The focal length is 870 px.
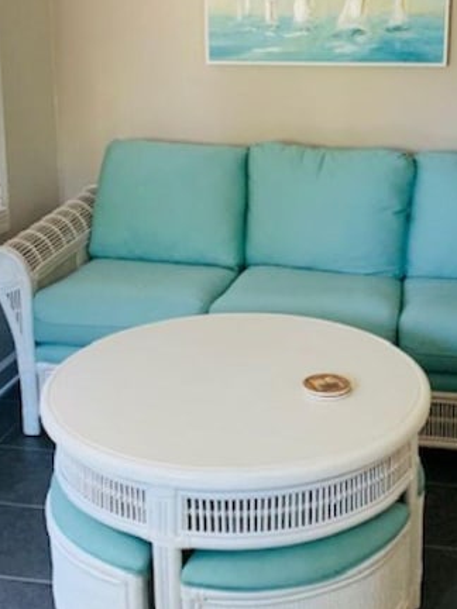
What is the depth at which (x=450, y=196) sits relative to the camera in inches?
126

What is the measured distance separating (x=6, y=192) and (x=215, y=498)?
199 centimetres

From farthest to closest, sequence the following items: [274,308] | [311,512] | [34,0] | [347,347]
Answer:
1. [34,0]
2. [274,308]
3. [347,347]
4. [311,512]

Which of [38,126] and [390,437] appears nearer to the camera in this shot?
[390,437]

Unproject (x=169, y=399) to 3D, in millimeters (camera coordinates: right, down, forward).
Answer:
(-138, 223, 2147)

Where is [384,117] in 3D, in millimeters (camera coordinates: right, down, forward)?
(641, -767, 3512)

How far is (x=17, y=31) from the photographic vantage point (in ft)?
11.3

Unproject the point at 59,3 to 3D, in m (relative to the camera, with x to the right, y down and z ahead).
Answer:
(-0.73, -1.30, 3.69)

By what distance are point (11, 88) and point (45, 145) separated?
39cm

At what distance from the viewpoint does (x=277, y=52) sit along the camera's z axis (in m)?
3.51

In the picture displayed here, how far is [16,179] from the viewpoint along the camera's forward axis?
3.54 metres

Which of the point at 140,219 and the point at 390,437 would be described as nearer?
the point at 390,437

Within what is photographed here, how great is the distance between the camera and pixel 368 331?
111 inches

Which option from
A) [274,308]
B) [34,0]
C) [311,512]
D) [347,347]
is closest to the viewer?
[311,512]

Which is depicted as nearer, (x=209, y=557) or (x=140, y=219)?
(x=209, y=557)

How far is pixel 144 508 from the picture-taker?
6.23ft

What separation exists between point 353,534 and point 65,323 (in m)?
1.45

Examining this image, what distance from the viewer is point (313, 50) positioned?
3.47 metres

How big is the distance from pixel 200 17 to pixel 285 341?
1.72 meters

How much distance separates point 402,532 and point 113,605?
65cm

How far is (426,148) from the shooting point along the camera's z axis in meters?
3.51

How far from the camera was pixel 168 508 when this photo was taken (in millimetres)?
1870

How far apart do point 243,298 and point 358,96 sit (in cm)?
106
